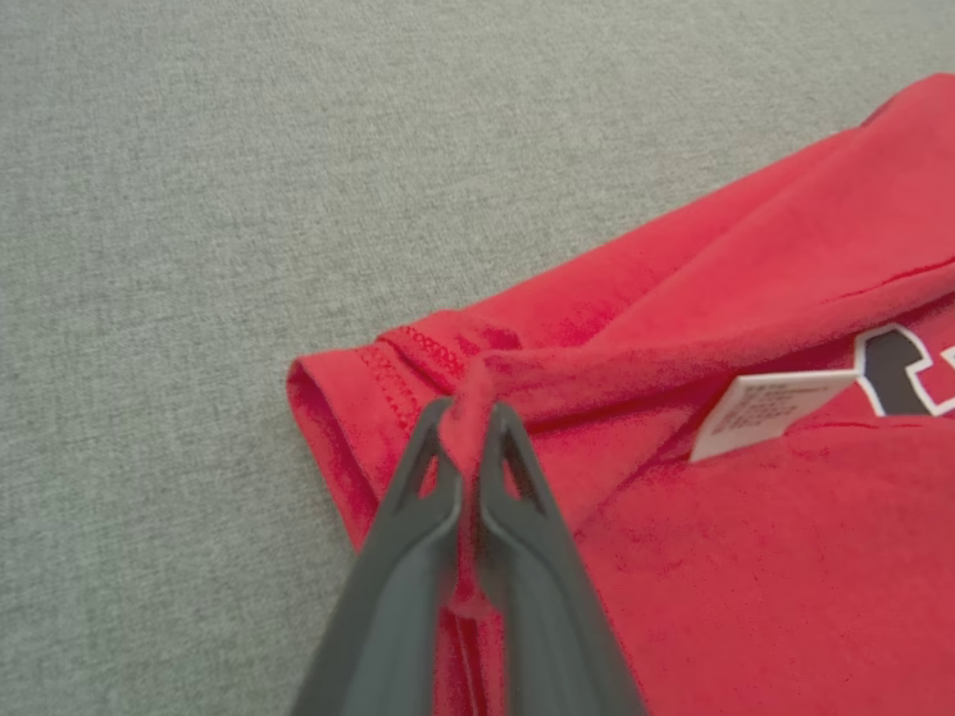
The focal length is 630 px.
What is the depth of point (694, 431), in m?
0.145
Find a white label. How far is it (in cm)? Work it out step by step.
Position in the image: (764, 411)
Endpoints: (701, 425), (857, 373)
Size in pixels = √((857 - 701)² + (425 - 373)²) = 164 px
Real size ≈ 3.5 cm
Distance = focal length · real size / size in pixels = 630 · 3.5 / 164 = 13.4 cm
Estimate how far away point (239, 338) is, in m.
0.157
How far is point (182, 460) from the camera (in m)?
0.140
